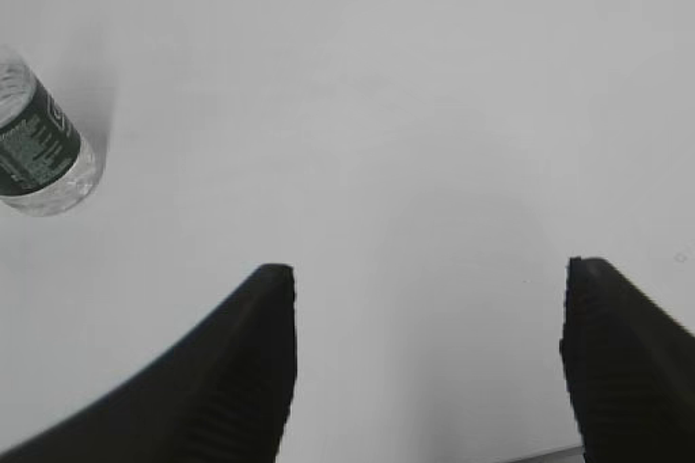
1. The bottle — left of the gripper or not?
Yes
2. Along the tool's pointing axis, how far past the tip is the bottle? Answer in a sentence.
Counting only the direction the gripper points, the bottle is ahead of the jaw tips by 9.4 inches.
